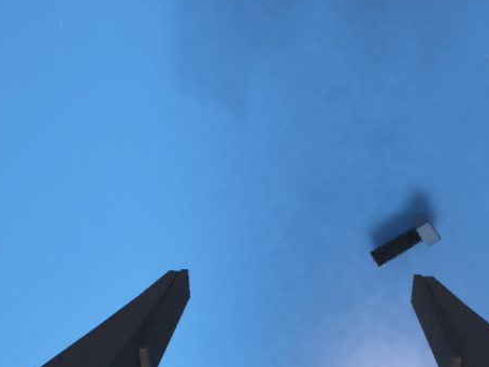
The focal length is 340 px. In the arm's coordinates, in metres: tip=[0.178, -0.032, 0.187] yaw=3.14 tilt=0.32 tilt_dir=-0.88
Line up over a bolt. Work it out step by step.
Bolt: pixel (406, 240)
Going straight down, the gripper lands at: (334, 218)
Error right in the picture ≈ 0.040 m
Error up in the picture ≈ -0.007 m
Picture right, in the arm's axes = (cos(yaw), sin(yaw)) = (cos(3.14), sin(3.14)) = (-1.000, 0.002)
Picture up, in the arm's axes = (-sin(yaw), cos(yaw)) = (-0.002, -1.000)
Move = error right × picture right + error up × picture up = 0.040 × (-1.000, 0.002) + (-0.007) × (-0.002, -1.000) = (-0.040, 0.007) m
Goal = tip + move = (0.178, -0.032) + (-0.040, 0.007) = (0.138, -0.025) m
Distance to move = √((-0.040)² + 0.007²) = 0.041 m
Lined up already (within 0.02 m)? 0.041 ≥ 0.02, so no
